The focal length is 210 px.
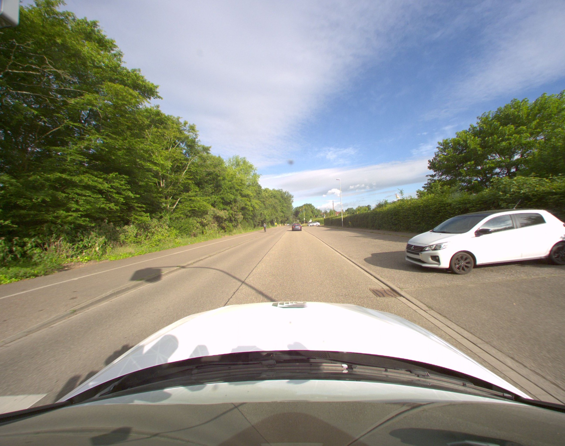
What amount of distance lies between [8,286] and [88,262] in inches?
149

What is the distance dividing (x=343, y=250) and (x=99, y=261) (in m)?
11.5

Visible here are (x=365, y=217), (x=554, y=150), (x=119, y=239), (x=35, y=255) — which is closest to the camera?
(x=35, y=255)

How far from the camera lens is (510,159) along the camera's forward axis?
16326mm

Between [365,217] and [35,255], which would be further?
[365,217]

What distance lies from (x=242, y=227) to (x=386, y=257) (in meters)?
35.4

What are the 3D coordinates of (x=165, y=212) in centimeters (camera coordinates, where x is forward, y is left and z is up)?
(1892, 1080, 79)

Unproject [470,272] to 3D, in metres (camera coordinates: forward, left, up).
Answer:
(5.36, -4.66, -1.28)

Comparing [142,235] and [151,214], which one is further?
[151,214]

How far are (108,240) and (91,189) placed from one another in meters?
2.91

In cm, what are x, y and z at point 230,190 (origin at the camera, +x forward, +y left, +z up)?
(3229, 857, 475)

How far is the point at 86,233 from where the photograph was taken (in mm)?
10822

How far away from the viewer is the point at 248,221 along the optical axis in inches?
1861

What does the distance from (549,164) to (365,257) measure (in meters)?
11.2

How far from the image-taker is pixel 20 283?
5.98 meters

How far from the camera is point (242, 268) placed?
23.4ft

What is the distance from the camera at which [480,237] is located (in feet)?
17.6

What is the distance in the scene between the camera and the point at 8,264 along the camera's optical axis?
7650 millimetres

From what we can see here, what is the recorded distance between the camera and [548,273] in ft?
15.1

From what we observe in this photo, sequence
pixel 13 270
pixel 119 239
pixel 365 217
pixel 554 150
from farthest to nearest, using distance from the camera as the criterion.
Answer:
pixel 365 217 → pixel 554 150 → pixel 119 239 → pixel 13 270

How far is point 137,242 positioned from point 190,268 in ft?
27.4

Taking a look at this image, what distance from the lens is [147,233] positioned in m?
15.7
